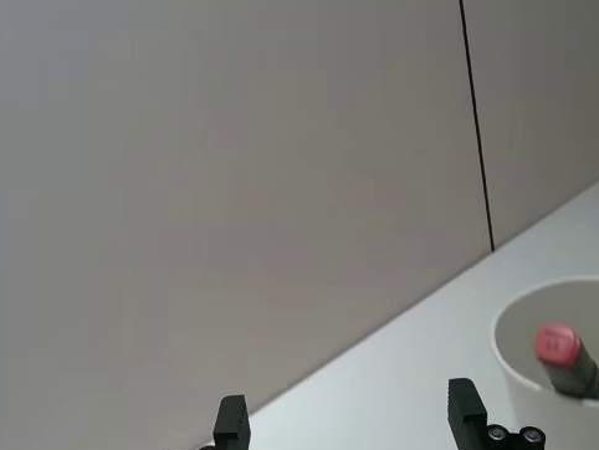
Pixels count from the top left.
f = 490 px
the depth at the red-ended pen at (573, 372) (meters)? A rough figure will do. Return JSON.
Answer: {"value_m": 0.16}
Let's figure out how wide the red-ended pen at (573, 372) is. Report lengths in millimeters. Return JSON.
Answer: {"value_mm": 14}
